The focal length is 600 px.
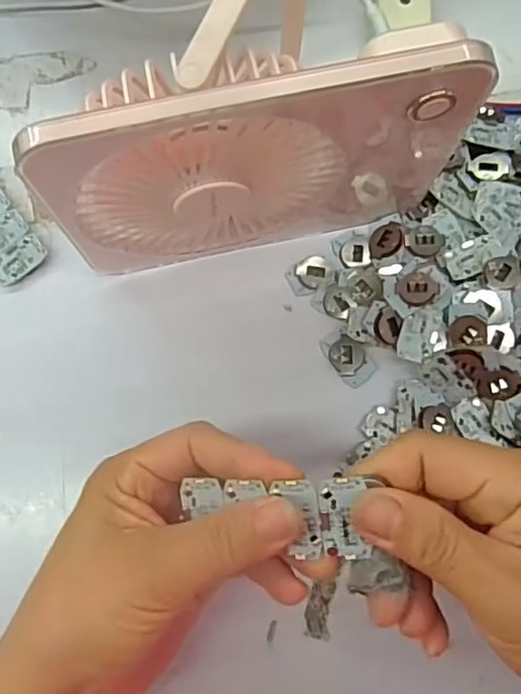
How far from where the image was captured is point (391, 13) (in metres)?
0.343

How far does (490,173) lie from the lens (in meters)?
0.326

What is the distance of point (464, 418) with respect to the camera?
1.022 ft

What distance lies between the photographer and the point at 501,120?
338mm

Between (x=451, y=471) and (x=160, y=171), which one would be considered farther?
(x=160, y=171)

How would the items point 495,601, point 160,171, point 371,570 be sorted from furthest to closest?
point 160,171, point 371,570, point 495,601

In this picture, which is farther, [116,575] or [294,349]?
[294,349]

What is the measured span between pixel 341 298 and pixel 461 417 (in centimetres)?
8.6

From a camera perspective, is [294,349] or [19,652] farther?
[294,349]

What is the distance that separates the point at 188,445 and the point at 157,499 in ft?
0.087

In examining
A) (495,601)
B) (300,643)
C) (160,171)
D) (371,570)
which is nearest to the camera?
(495,601)

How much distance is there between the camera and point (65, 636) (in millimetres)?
216

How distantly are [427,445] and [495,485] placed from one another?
0.083ft

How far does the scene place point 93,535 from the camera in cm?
23.0

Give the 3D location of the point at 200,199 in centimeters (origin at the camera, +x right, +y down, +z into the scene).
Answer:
(-2.7, -6.5, 26.2)

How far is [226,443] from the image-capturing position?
23.3cm

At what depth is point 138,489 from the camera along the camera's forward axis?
0.240 m

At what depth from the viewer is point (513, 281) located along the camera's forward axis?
12.24 inches

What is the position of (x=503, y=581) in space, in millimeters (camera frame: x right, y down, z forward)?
(78, 75, 201)

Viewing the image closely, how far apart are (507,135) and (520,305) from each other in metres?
0.098

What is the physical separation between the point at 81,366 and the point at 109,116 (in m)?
0.155

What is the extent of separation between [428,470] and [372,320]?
10.8cm

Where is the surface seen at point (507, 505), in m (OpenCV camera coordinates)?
(0.085, 0.054, 0.213)
